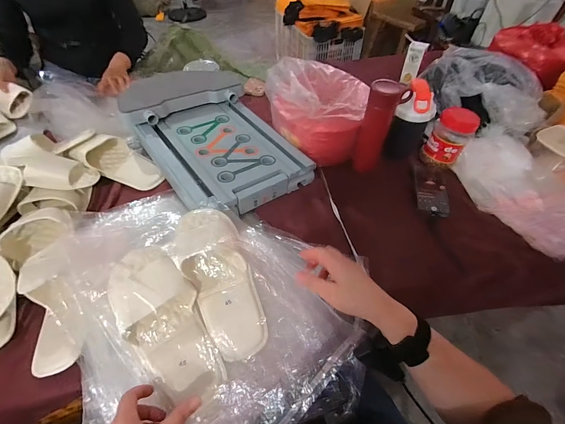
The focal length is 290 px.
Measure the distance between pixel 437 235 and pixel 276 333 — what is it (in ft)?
1.429

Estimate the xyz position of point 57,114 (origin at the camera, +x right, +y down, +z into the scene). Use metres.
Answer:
(-0.596, -0.258, 0.800)

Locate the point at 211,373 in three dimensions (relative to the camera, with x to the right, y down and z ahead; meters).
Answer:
(-0.100, 0.228, 0.412)

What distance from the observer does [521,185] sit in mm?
784

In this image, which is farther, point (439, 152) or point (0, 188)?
point (439, 152)

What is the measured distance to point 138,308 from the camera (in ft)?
1.394

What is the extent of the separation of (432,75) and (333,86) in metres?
0.429

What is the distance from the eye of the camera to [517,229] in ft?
2.240

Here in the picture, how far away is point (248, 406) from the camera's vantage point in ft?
1.186

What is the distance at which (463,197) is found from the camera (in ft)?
2.400

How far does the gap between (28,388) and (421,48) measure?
1.356 metres

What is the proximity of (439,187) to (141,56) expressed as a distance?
4.312 feet

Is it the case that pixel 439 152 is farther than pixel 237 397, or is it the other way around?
pixel 439 152

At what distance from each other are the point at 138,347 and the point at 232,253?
0.198 metres

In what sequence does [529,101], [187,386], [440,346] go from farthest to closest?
[529,101]
[187,386]
[440,346]

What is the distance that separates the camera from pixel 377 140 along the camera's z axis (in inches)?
29.06

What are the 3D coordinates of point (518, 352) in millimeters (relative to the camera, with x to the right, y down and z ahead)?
(1126, 670, 1360)

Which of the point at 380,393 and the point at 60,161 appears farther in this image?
the point at 60,161

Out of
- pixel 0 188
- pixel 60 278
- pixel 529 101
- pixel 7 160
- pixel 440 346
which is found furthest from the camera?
pixel 529 101

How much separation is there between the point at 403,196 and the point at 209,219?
47.9 cm

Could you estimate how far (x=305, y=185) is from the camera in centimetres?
75.6

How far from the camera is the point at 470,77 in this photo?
0.958 meters

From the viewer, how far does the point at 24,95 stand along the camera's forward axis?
0.981 m
